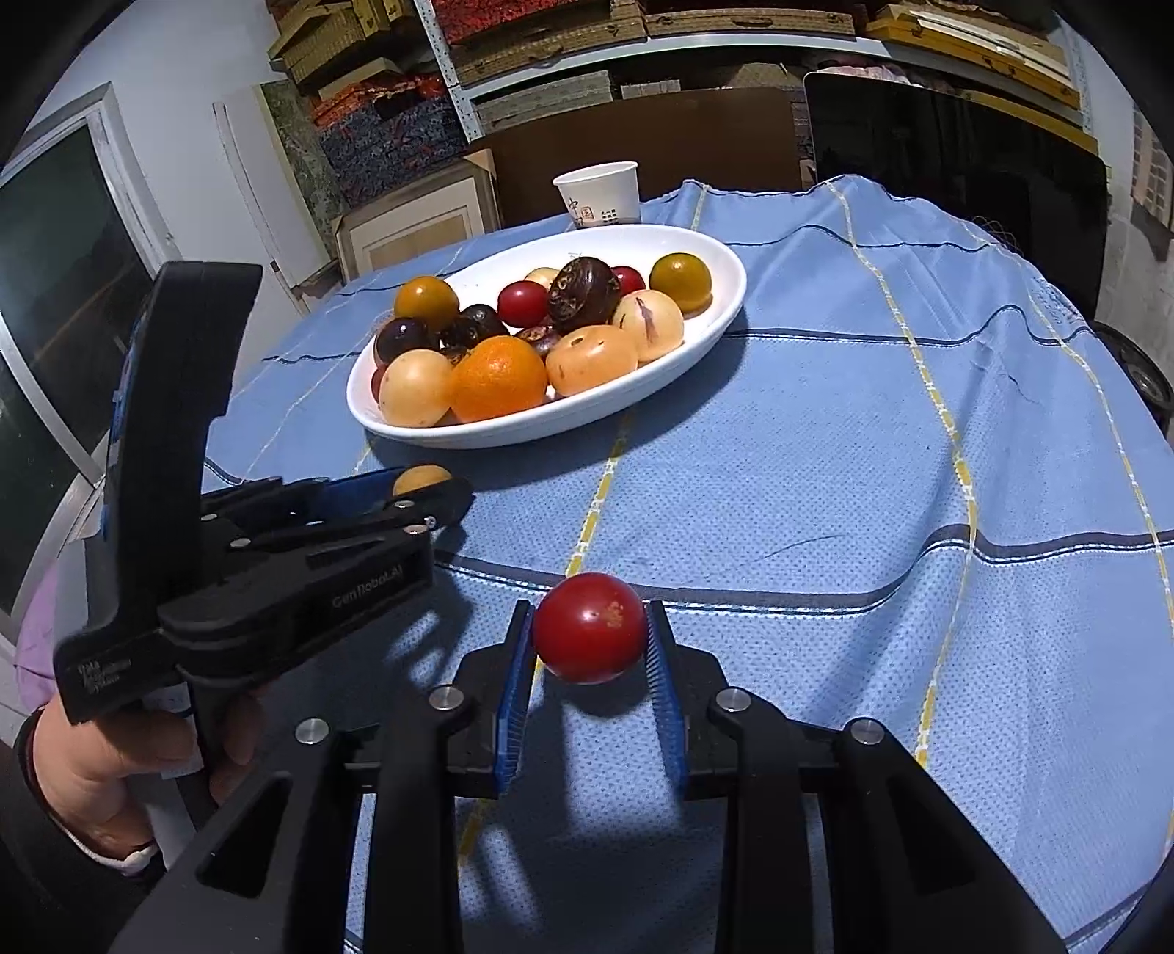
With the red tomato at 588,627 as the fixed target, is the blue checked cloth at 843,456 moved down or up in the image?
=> down
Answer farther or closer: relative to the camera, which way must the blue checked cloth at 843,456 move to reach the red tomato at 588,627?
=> closer
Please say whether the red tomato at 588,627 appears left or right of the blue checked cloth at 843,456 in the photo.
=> left
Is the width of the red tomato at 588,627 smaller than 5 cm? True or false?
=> true
